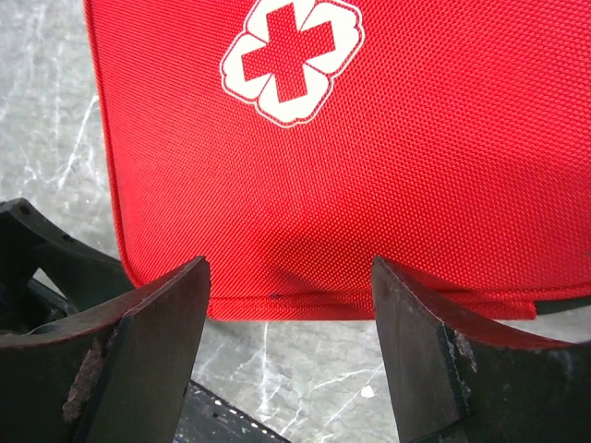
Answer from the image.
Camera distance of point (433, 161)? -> 5.4 inches or so.
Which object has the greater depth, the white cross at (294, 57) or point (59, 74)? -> Point (59, 74), by depth.
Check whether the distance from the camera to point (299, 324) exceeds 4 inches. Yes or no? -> Yes.
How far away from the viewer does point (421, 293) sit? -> The camera is 4.0 inches from point (421, 293).
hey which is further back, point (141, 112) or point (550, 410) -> It's point (141, 112).
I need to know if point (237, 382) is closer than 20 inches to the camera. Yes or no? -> Yes.
